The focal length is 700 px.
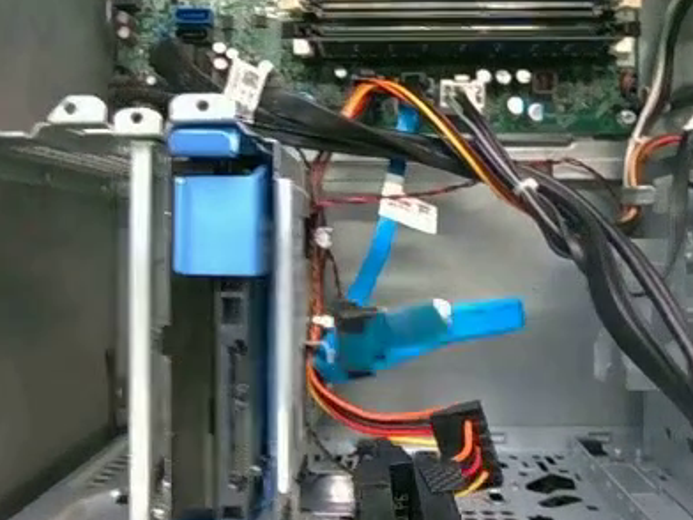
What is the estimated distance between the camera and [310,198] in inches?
10.26

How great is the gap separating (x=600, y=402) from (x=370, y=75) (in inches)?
7.49

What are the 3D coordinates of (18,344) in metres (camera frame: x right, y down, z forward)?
(-0.111, 0.028, 0.240)

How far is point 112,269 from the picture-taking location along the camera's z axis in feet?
1.113

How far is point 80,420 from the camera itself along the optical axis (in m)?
0.293

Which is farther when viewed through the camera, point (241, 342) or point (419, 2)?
point (419, 2)

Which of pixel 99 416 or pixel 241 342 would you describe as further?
pixel 99 416

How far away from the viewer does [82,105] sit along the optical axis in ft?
0.611

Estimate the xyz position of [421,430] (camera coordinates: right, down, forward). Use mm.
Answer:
(25, 56, 234)

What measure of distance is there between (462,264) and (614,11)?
0.135 m

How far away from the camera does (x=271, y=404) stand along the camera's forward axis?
0.666ft

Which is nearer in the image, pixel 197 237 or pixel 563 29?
pixel 197 237

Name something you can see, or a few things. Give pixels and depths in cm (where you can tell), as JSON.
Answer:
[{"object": "disk", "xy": [223, 321], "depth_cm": 19.3}, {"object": "blue data cable", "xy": [416, 331]}]

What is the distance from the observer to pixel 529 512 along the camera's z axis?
0.869ft

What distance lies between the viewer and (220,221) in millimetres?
186

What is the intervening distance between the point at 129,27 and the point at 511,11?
175 mm

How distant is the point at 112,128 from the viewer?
0.190 m

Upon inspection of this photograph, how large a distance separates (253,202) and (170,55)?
0.116 m
